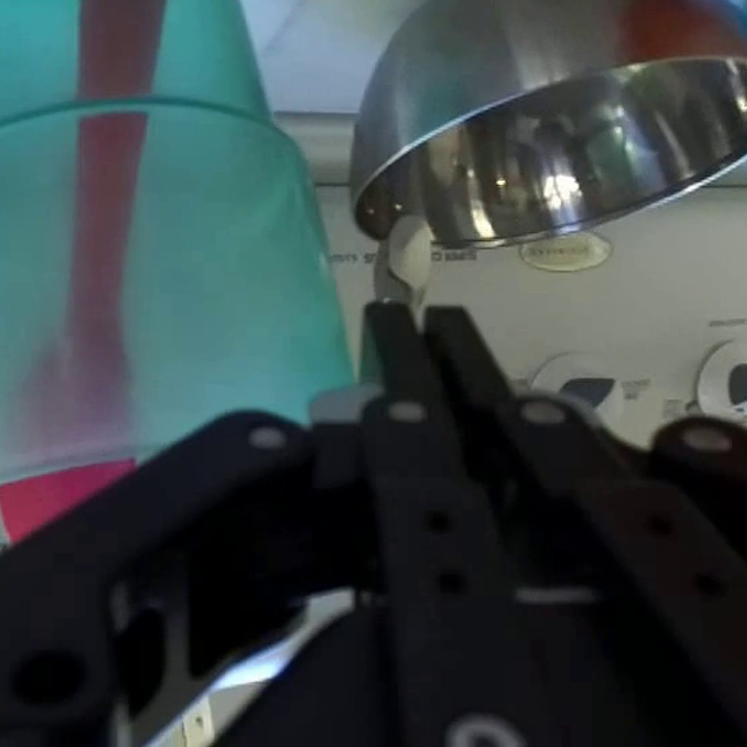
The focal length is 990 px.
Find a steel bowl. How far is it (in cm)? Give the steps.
Position in the image: (545, 61)
Edge pixels: (352, 155), (741, 22)
Span in pixels = √((741 - 352)² + (155 - 22)²) = 411 px
Actual span ≈ 9.9 cm
Distance = focal length × actual span / span in pixels = 990 × 9.9 / 411 = 23.8 cm
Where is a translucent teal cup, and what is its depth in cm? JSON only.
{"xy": [120, 304], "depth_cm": 15.9}
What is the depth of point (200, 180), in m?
0.174
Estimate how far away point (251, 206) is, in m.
0.177
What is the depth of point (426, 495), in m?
0.102
